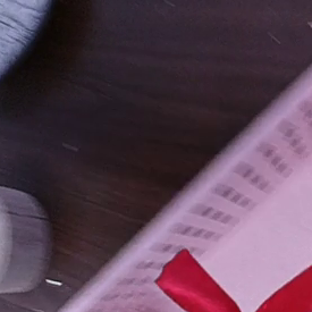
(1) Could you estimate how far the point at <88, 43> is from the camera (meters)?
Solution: That's 0.329 m.
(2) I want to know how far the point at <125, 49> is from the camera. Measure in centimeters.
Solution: I'd say 30.8 cm.
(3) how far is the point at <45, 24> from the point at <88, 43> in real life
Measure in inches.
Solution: Close to 2.7 in.
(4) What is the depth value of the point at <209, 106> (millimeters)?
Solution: Somewhere near 264 mm.
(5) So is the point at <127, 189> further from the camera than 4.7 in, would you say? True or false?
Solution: True.
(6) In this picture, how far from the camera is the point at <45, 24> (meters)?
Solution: Approximately 0.363 m.
